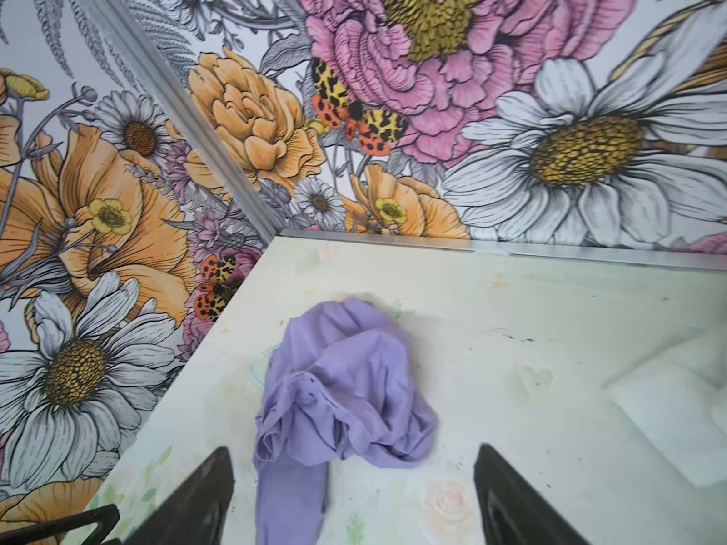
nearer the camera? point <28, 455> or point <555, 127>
Point <555, 127>
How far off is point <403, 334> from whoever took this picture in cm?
38.4 centimetres
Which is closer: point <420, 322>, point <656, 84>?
Point <656, 84>
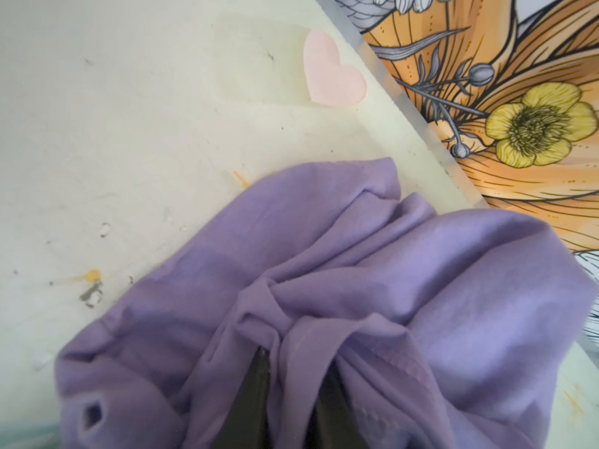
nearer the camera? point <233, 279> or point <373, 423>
Point <373, 423>
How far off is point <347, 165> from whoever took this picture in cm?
14.5 centimetres
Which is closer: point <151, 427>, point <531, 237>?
Point <151, 427>
